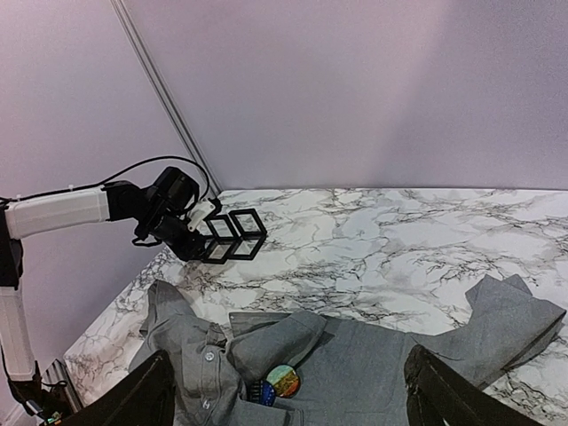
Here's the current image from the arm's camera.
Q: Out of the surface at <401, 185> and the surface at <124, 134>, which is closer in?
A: The surface at <401, 185>
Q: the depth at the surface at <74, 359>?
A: 53.6 cm
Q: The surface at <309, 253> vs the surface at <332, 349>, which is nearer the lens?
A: The surface at <332, 349>
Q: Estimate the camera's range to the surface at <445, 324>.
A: 33.1 cm
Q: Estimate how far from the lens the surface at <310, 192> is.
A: 74.7 cm
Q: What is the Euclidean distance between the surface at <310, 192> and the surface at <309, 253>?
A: 22.6 cm
